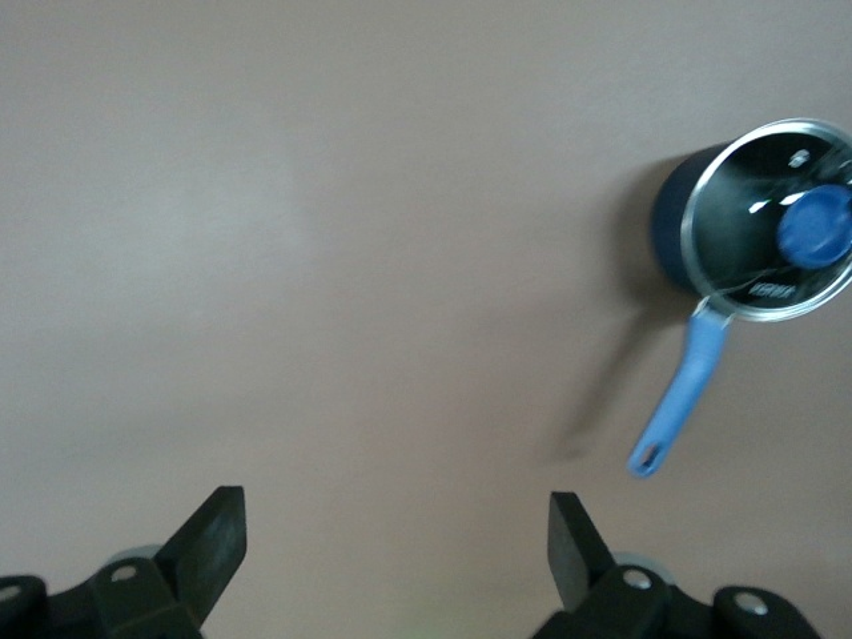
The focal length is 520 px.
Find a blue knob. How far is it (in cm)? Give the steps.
Location: (815, 229)
Opposite edges: (814, 188), (814, 268)
Span in pixels = 268 - 188 = 80 px
Physical span: about 6.2 cm
Distance = focal length * physical span / span in pixels = 520 * 6.2 / 80 = 40.3 cm
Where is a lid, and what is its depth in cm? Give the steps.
Location: (767, 220)
Opposite edges: (766, 125), (766, 320)
Span in pixels = 320 - 125 = 195 px
Physical span: about 16.6 cm
Distance = focal length * physical span / span in pixels = 520 * 16.6 / 195 = 44.3 cm
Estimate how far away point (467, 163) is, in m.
0.515
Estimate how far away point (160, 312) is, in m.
0.544
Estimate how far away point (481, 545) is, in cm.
61.0
